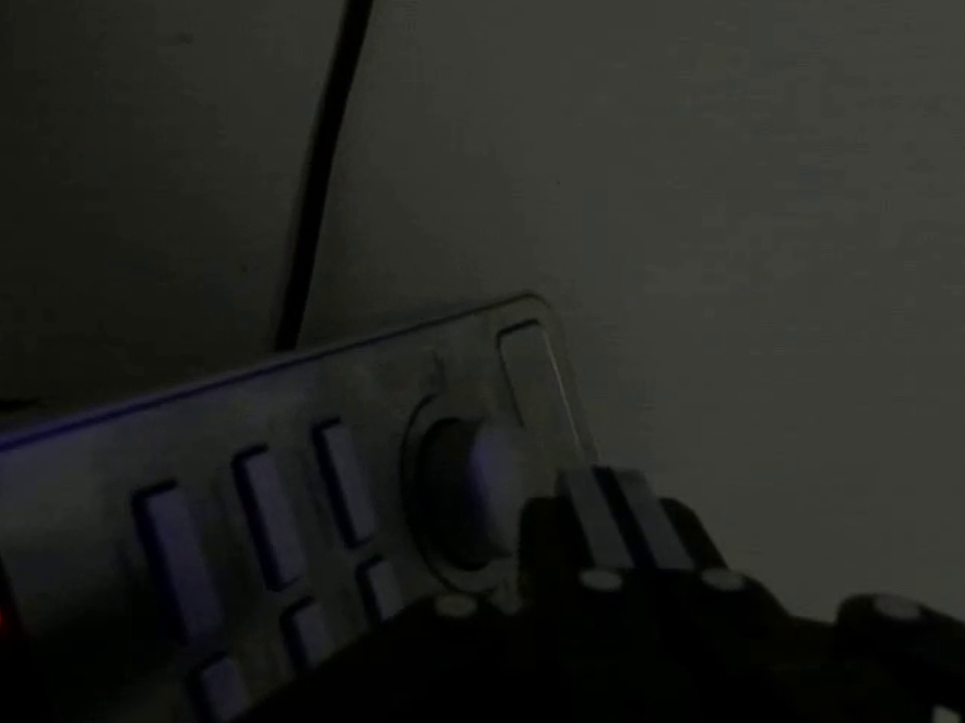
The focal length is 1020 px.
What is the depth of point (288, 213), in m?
0.348
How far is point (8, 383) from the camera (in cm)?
44.7
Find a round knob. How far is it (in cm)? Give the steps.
Pixel: (472, 456)
Edges: (475, 420), (475, 567)
Size in the image = 567 - 420 = 147 px
Physical size: about 3.2 cm
Depth = focal length * physical size / size in the image = 1020 * 3.2 / 147 = 22.2 cm
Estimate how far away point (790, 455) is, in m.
0.274
